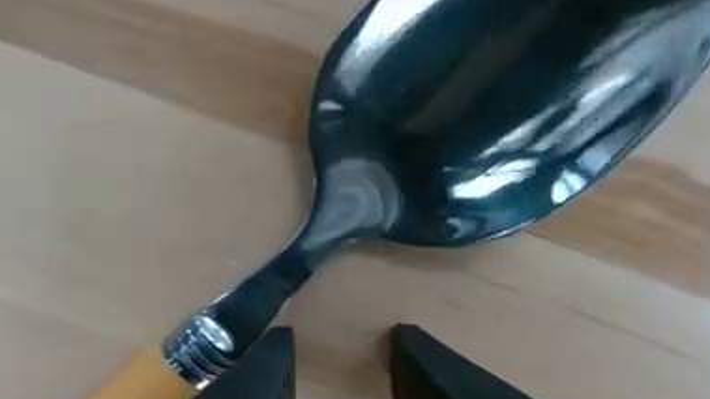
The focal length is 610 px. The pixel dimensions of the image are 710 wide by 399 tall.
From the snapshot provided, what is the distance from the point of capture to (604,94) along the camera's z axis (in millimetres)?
93

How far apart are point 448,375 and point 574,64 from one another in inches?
1.87

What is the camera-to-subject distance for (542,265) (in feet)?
0.347

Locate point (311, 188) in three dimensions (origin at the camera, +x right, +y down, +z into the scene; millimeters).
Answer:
(-7, -2, 99)

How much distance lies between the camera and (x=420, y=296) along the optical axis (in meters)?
0.106

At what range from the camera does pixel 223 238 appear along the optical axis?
100 millimetres

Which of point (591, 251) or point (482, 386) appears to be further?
point (591, 251)

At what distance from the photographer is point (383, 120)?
0.093 meters

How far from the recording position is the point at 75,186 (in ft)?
0.316

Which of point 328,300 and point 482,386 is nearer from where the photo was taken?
point 482,386

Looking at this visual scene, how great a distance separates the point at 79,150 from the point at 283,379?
5.0cm

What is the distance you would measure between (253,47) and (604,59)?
0.165ft

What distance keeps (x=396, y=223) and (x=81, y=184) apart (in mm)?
51

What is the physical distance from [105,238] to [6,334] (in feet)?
0.089

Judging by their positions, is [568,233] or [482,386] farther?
[568,233]

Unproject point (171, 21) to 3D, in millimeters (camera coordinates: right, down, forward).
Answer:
(-28, -27, 91)

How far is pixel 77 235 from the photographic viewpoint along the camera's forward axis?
0.323ft

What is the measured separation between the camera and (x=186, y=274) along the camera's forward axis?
10.2 centimetres

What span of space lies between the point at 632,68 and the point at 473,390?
51mm

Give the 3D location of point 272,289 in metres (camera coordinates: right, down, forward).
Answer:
(-0.014, 0.015, 0.100)

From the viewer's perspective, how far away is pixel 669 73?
93 millimetres
